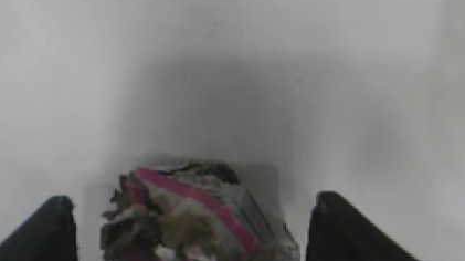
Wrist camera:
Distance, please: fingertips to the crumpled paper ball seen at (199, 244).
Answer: 1.7 cm
